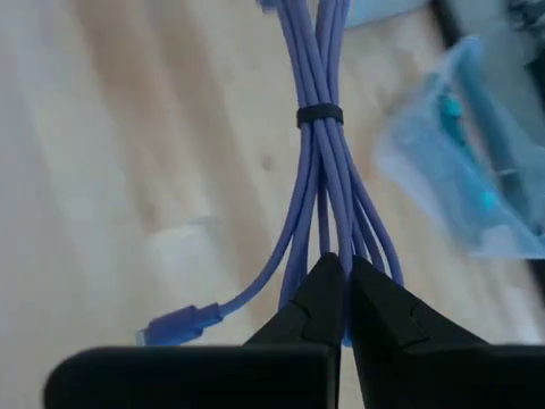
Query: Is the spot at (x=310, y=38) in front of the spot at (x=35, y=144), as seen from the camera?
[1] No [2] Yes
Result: 2
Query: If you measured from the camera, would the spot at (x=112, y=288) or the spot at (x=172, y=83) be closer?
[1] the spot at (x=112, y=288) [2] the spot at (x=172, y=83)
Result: 1
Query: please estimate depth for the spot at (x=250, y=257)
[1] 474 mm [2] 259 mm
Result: 2
